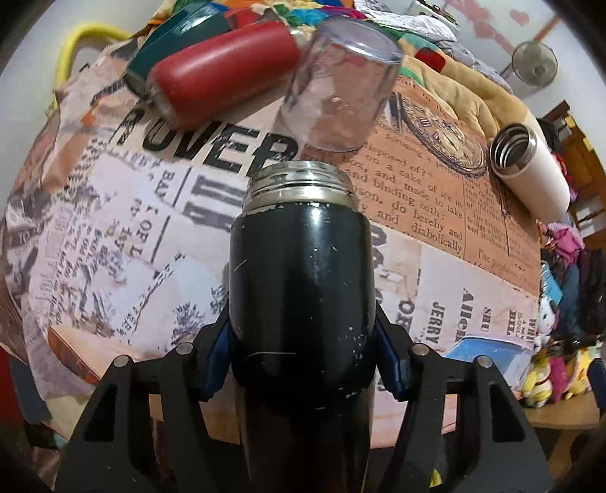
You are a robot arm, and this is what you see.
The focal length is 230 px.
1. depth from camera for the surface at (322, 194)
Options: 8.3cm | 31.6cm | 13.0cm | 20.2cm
8.3cm
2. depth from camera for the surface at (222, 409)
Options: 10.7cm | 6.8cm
10.7cm
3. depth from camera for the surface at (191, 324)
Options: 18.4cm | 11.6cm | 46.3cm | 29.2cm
11.6cm
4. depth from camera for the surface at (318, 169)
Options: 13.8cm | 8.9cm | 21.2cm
8.9cm
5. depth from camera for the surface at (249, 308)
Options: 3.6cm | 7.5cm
7.5cm
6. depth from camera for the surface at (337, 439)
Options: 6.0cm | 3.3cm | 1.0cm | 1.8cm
6.0cm
